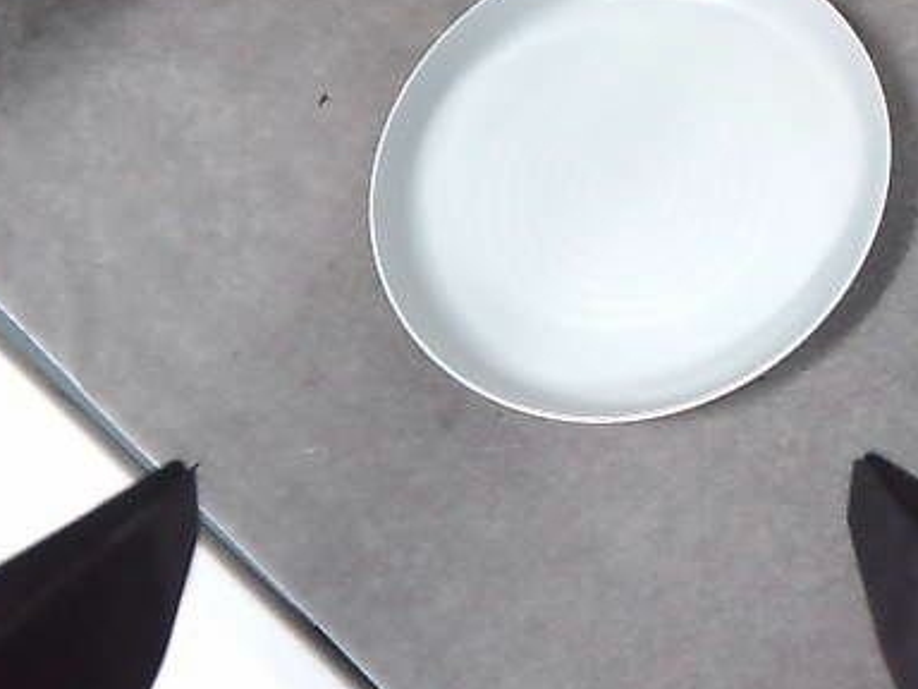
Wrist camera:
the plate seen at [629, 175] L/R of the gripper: right
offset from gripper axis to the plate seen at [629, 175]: 38 mm to the right, 49 mm down
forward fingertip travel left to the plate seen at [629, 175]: 266 mm
